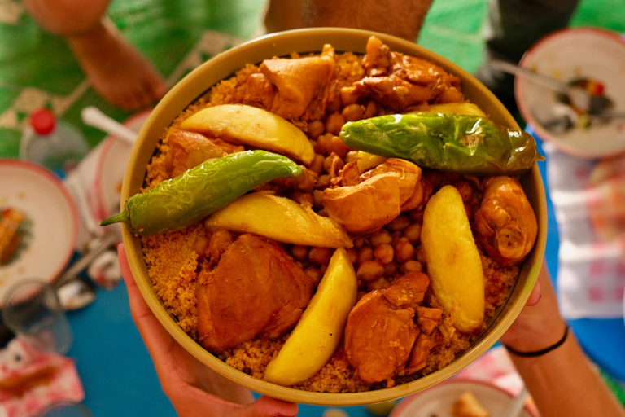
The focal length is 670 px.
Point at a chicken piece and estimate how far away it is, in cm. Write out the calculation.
Location: (250, 294)
Opposite edges: (198, 334), (293, 261)
Size in the image = sqrt((293 - 198)^2 + (334 - 261)^2) = 120 px
Actual size: about 8.7 cm
Depth = focal length * actual size / size in the image = 670 * 8.7 / 120 = 48.6 cm
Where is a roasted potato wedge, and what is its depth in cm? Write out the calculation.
Location: (453, 259)
Opposite edges: (439, 190), (469, 332)
Size in the image = sqrt((469 - 439)^2 + (332 - 190)^2) = 145 px
Actual size: about 10.7 cm
Depth = focal length * actual size / size in the image = 670 * 10.7 / 145 = 49.4 cm
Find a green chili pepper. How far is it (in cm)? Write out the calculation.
Location: (444, 142)
Opposite edges: (342, 129), (539, 155)
Size in the image = sqrt((539 - 342)^2 + (155 - 129)^2) = 199 px
Actual size: about 15.3 cm
Depth = focal length * actual size / size in the image = 670 * 15.3 / 199 = 51.5 cm
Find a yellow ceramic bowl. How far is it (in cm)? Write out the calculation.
Location: (313, 44)
Opposite edges: (163, 99), (512, 321)
Size in the image = sqrt((512 - 163)^2 + (321 - 99)^2) = 414 px
Actual size: about 34.0 cm
Depth = focal length * actual size / size in the image = 670 * 34.0 / 414 = 55.0 cm
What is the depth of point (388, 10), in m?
0.699
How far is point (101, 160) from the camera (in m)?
0.853
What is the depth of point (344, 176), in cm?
50.9
